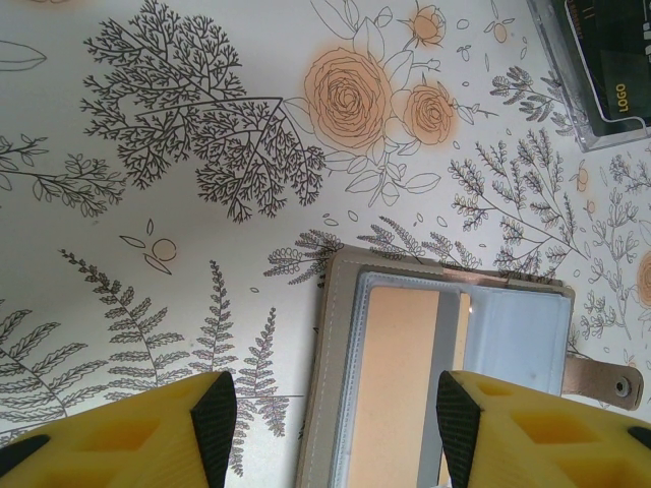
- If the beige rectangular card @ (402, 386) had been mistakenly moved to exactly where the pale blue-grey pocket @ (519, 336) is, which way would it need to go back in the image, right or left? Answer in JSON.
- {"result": "left"}
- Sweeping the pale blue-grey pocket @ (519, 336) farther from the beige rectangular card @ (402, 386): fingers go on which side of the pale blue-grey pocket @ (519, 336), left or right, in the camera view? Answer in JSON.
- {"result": "left"}
